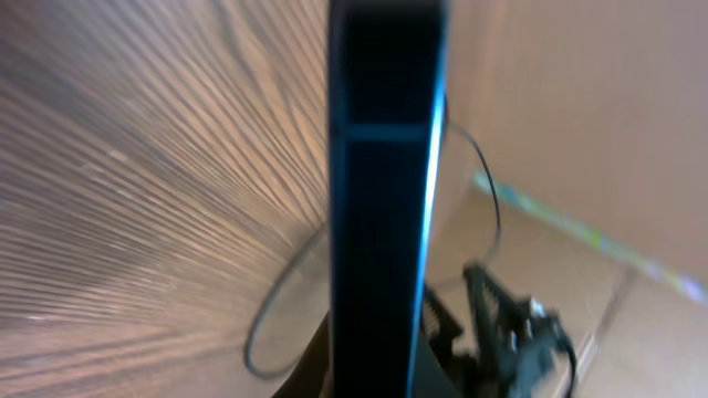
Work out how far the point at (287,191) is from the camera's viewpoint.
The camera sees the point at (287,191) at a depth of 27.2 centimetres.
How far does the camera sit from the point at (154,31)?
Seen from the camera, the point at (154,31) lies at a depth of 13.9 centimetres.
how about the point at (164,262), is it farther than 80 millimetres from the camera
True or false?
true
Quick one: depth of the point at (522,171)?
Seen from the camera, the point at (522,171) lies at a depth of 87.5 centimetres.
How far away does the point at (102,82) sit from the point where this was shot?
The distance from the camera to the point at (102,82) is 13.3 centimetres.
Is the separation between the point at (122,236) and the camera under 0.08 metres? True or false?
false
